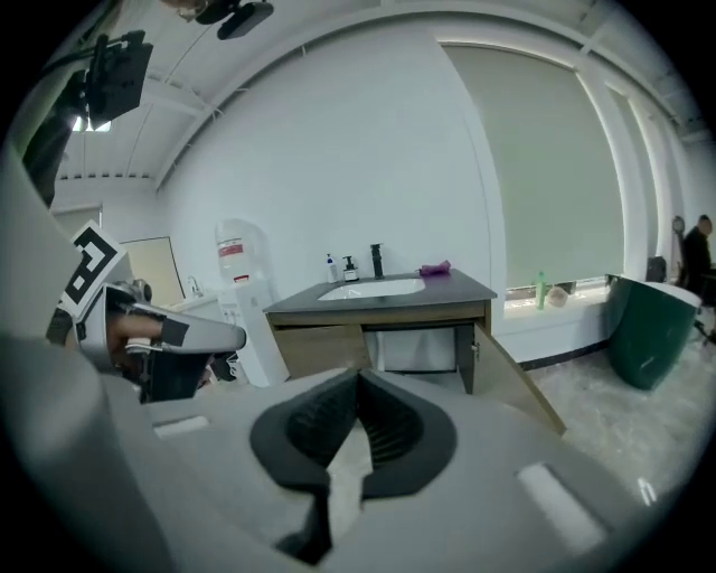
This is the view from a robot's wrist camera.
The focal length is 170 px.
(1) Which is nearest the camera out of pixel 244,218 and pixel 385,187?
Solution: pixel 385,187
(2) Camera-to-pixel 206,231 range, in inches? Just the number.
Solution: 51.7
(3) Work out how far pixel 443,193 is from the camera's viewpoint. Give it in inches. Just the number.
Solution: 28.5
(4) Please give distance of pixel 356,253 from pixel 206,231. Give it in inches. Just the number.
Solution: 64.0
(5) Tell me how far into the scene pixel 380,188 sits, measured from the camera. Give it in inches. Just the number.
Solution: 31.8
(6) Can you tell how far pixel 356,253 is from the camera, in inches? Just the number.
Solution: 36.5
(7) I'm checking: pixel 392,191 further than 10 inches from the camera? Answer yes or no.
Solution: yes
